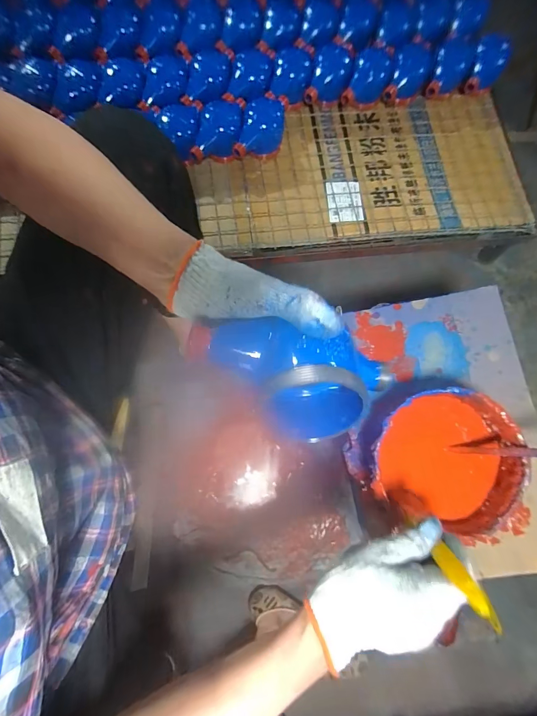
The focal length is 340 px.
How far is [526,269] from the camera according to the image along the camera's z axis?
803mm

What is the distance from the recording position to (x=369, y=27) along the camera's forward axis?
0.713m

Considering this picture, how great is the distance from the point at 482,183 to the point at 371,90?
0.296 metres

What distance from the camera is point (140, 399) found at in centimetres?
69.1

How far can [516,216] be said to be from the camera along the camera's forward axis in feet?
2.246

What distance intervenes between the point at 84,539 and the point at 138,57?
2.824ft

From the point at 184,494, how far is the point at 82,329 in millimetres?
386

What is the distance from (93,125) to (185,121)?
40.2cm

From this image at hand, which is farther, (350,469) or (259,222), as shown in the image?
(259,222)

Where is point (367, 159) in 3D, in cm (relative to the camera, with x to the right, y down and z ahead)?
(20.8, -41.6, 71.3)

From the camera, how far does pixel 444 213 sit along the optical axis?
68.7 cm

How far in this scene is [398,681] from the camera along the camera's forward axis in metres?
0.616

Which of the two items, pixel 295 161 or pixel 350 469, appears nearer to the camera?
pixel 350 469

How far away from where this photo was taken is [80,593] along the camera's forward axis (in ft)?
1.032

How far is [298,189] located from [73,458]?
0.626 meters

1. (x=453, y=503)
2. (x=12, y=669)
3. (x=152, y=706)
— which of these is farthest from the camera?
(x=453, y=503)

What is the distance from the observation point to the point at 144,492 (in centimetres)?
64.6

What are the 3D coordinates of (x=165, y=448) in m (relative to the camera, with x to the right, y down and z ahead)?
(-0.207, 0.181, 0.681)

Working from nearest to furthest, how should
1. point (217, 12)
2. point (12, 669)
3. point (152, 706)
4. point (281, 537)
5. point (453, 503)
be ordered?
point (12, 669)
point (152, 706)
point (453, 503)
point (281, 537)
point (217, 12)

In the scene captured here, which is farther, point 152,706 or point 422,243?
point 422,243

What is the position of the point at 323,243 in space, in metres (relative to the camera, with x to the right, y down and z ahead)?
(0.108, -0.225, 0.667)

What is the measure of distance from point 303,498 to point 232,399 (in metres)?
0.241

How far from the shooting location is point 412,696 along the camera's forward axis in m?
0.612
